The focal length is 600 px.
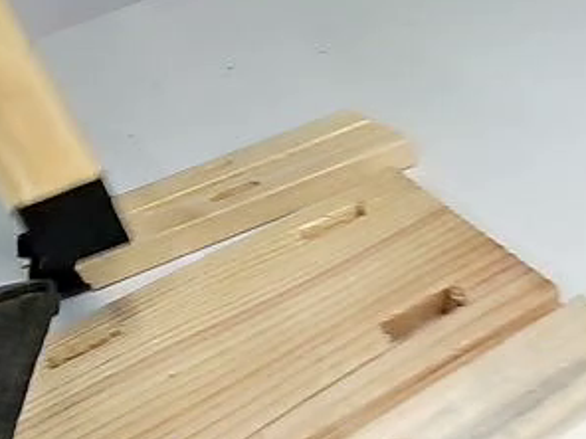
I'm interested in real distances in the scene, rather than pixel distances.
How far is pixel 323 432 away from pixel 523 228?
15.1cm

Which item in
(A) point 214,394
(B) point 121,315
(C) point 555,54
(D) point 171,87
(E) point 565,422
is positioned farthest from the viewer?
(D) point 171,87

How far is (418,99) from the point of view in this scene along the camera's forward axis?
0.434 meters

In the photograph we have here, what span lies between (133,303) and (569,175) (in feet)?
0.784

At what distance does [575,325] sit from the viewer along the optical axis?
0.217 m

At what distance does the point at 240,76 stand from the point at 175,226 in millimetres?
244

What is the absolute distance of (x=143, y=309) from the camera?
30.2 centimetres

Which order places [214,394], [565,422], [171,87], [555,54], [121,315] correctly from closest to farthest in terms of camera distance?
1. [565,422]
2. [214,394]
3. [121,315]
4. [555,54]
5. [171,87]

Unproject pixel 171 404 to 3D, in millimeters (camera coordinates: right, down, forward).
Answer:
(-50, 76, 246)

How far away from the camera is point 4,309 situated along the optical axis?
0.287 feet

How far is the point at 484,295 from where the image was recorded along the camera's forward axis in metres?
0.241

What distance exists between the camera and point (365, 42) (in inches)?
21.58

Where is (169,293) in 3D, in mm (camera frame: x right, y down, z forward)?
(-62, 38, 306)

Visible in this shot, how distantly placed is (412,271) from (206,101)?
1.076ft

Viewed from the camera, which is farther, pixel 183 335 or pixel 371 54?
pixel 371 54

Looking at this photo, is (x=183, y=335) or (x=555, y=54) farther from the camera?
(x=555, y=54)

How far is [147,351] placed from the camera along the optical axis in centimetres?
27.7

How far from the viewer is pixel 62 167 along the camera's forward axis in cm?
24.0

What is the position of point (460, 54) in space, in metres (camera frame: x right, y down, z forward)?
(0.132, -0.130, 0.475)

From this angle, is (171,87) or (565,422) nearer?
(565,422)

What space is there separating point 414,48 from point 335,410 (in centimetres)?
36.9

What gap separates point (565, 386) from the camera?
197mm

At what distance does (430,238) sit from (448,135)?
0.423ft
